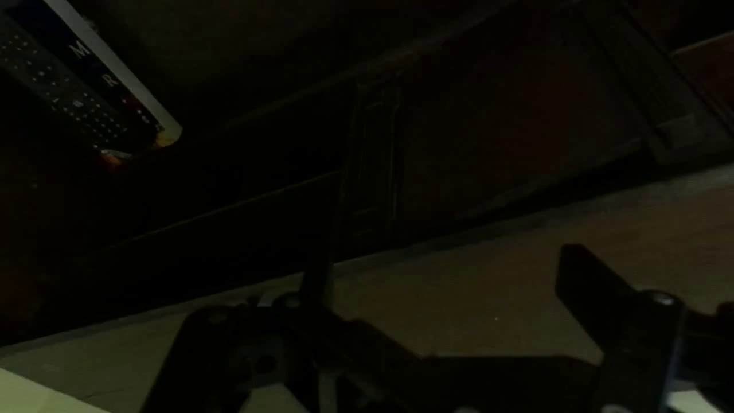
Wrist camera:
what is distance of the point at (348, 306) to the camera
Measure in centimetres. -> 30.0 cm.
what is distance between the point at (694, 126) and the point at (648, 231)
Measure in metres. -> 0.067 m.
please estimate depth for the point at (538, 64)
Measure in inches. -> 12.4 in.
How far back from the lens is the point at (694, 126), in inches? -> 9.3 in.
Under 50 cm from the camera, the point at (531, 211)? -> Yep.
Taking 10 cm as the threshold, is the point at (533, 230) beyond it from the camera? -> Yep.
